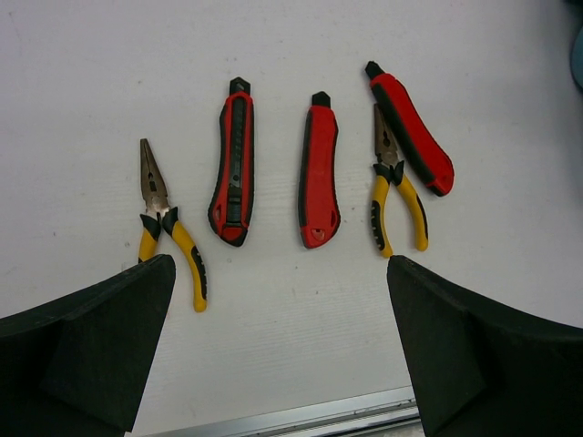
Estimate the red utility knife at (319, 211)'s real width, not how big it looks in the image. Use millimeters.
I'd put it at 32 millimeters.
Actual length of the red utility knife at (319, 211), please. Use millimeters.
Roughly 153 millimeters.
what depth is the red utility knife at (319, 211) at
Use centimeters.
That's 33.4 centimeters.
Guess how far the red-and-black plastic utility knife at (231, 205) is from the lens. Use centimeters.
31.9 centimeters, roughly.
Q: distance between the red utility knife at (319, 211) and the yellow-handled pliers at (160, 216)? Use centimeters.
approx 14.3 centimeters
